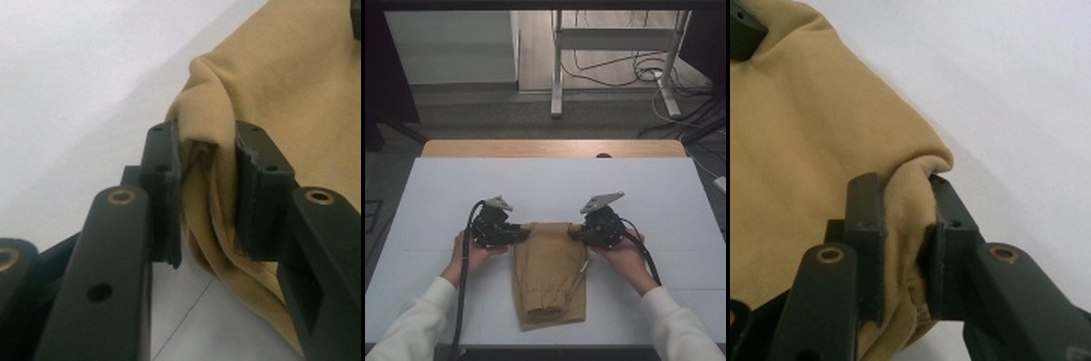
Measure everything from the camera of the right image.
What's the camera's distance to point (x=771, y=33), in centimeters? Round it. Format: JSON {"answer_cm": 14}
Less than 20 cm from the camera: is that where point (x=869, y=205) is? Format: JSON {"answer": true}
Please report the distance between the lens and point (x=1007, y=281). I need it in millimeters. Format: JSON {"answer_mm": 63}
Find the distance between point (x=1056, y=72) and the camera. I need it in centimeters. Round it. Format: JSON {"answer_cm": 18}
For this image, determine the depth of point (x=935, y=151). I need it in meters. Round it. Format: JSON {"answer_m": 0.10}
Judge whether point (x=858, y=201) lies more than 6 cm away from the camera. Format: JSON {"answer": true}
